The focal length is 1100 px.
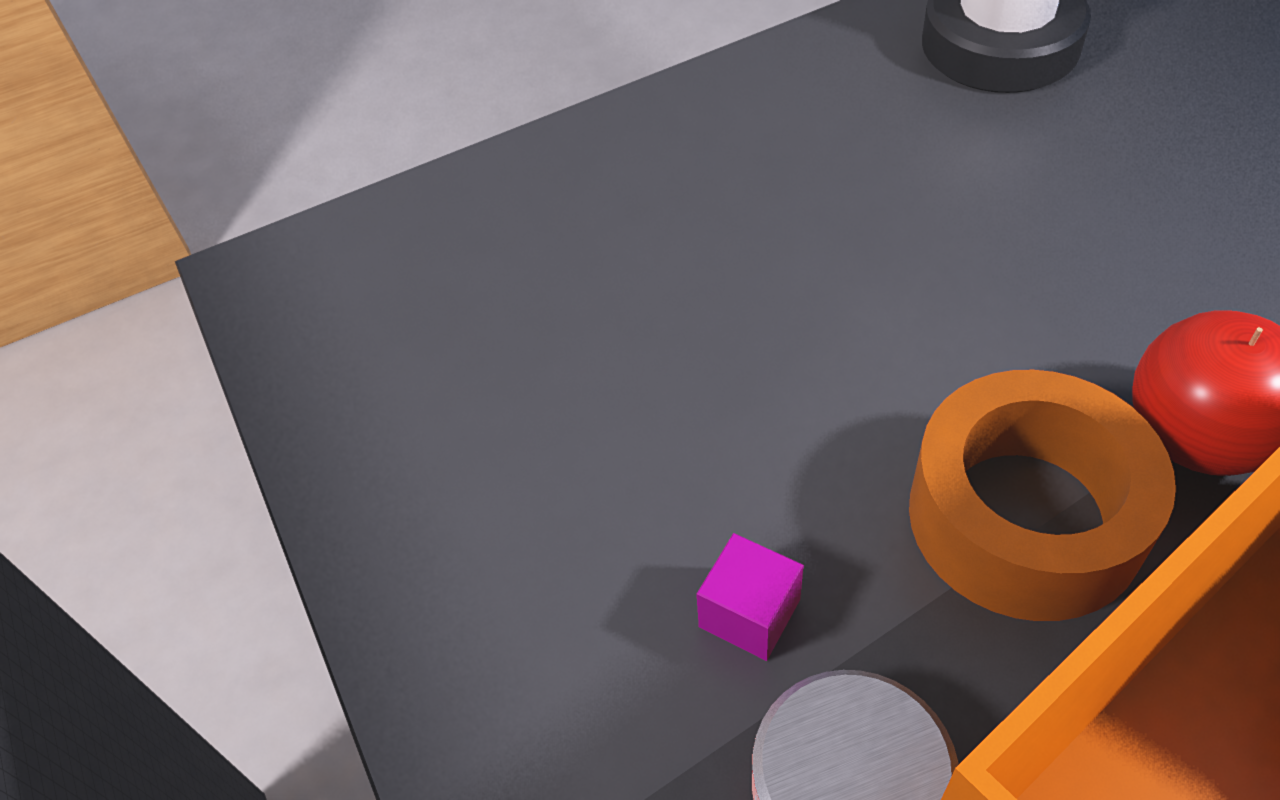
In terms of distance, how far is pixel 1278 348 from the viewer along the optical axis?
1.690 ft

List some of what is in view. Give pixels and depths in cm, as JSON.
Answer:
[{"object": "block", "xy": [749, 596], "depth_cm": 50.2}]

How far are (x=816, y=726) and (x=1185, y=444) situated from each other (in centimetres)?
23.1

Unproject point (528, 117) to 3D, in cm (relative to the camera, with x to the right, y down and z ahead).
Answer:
(-20.7, -52.4, 203.2)

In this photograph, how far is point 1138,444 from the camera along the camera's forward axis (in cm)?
52.1

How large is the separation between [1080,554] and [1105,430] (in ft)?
0.239

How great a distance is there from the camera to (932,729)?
0.459 m

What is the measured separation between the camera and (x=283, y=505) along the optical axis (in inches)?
23.45

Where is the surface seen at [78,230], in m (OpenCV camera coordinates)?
(-0.868, -0.262, 1.694)

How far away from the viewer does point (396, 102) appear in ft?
6.851

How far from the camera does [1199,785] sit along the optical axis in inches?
18.44

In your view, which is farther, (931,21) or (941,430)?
(931,21)

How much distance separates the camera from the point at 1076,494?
564 millimetres

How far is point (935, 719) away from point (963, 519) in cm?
9.3

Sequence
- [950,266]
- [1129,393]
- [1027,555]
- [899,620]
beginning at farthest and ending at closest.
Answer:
[950,266] → [1129,393] → [899,620] → [1027,555]

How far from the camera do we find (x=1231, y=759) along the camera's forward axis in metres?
0.474

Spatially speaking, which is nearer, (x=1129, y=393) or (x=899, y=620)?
(x=899, y=620)

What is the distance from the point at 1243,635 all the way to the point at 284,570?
4.091 ft
